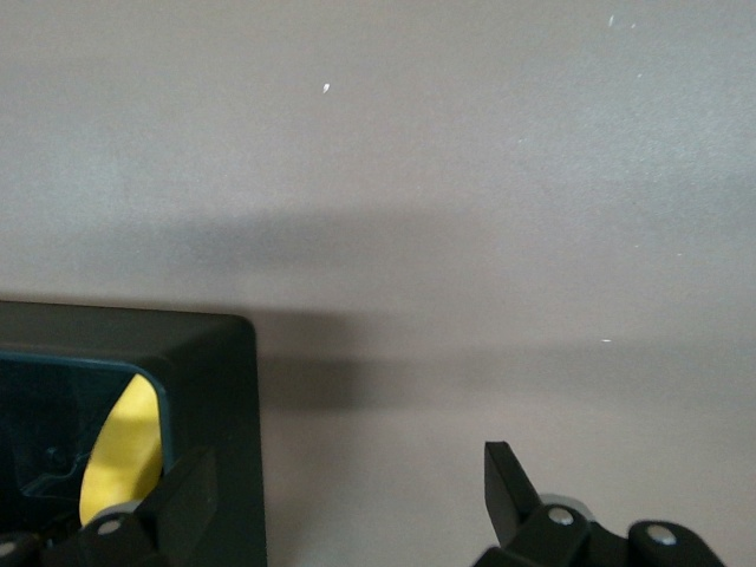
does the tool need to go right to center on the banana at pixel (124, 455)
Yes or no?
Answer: no
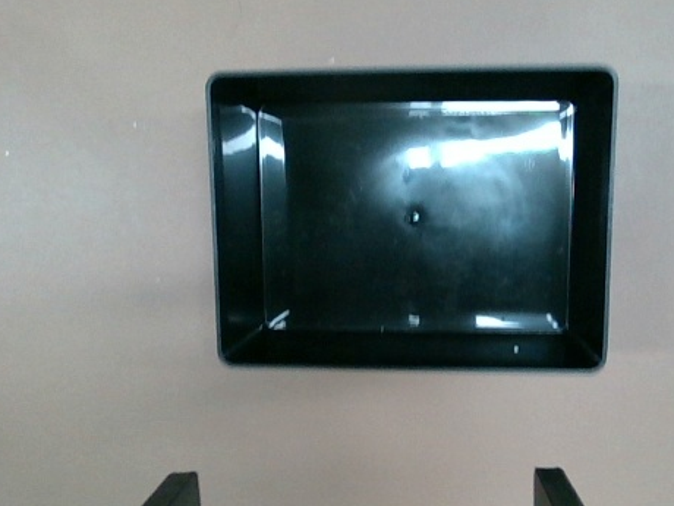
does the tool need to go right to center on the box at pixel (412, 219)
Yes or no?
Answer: yes
